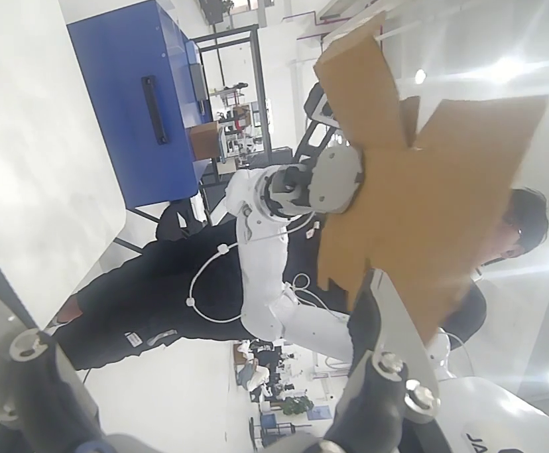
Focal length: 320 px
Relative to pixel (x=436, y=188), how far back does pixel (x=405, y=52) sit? About 632 cm
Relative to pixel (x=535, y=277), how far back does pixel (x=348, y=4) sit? About 227 cm
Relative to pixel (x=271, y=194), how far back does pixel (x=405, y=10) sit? About 614 cm
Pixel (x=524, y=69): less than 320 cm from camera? No
